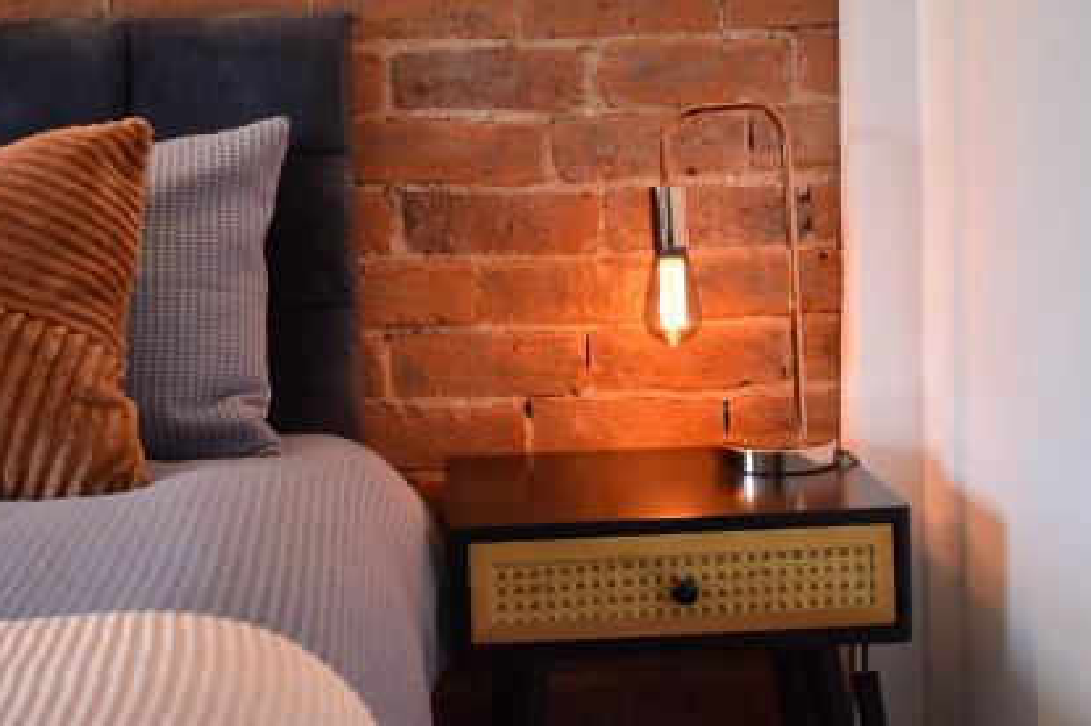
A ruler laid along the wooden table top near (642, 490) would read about 0.50 metres.
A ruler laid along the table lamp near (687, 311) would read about 0.43 metres.
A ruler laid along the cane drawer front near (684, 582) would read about 0.44 metres.
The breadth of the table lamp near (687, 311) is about 0.18 metres.
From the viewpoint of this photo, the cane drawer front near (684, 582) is 1.93 metres away.
